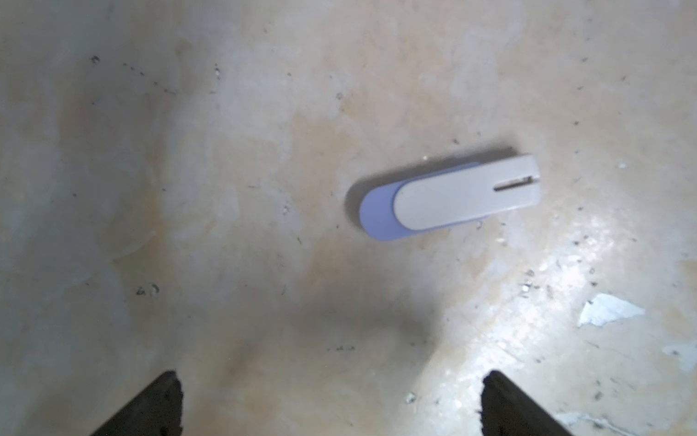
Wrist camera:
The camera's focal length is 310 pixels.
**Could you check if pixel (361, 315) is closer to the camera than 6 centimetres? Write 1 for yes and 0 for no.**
0

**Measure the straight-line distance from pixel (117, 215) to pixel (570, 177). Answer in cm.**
17.6 centimetres

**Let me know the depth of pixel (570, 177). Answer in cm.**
11.0 centimetres

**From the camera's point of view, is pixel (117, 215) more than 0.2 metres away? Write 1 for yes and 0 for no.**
0

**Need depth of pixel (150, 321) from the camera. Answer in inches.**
5.2 inches

